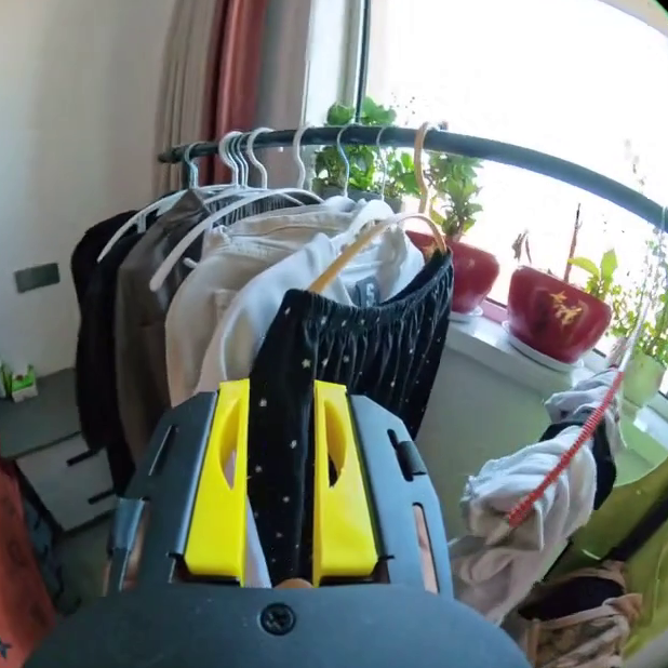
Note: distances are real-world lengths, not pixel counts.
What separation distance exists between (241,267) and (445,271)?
0.271 metres

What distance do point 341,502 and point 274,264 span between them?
0.202 m

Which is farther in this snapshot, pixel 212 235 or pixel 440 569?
pixel 212 235

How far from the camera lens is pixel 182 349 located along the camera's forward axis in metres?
0.214

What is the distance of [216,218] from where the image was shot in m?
0.298

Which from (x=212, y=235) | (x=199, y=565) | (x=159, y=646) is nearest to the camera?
(x=159, y=646)

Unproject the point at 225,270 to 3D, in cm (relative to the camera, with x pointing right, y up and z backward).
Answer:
(-8.4, 5.2, -22.9)

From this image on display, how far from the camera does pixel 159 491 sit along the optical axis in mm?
60

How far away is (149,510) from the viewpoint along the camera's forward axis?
5.5 centimetres

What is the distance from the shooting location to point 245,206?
0.331 m

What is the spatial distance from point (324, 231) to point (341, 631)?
0.912 ft

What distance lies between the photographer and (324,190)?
0.796m

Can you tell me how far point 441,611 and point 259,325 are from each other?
17.9 cm

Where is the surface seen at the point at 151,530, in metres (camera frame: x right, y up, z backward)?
(-0.040, -0.044, -0.051)

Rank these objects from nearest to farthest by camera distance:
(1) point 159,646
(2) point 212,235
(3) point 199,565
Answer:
1. (1) point 159,646
2. (3) point 199,565
3. (2) point 212,235

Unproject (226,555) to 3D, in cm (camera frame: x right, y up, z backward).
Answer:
(-2.1, -4.6, -5.0)

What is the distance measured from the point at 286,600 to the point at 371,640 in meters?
0.017

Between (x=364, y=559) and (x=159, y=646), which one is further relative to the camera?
(x=364, y=559)

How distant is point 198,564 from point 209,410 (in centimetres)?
5.1

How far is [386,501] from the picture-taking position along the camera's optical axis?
69 mm

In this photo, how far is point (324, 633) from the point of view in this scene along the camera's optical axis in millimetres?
35

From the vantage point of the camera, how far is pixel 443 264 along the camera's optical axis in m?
0.379
